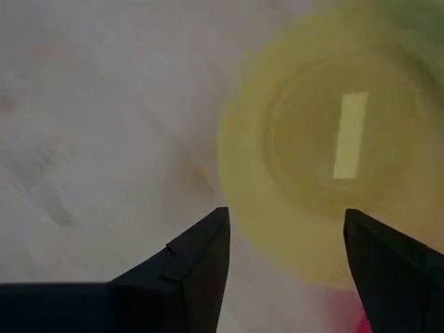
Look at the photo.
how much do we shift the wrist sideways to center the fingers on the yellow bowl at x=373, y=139 Probably 2.0 inches right.
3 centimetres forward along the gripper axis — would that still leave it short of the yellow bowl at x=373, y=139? Yes.
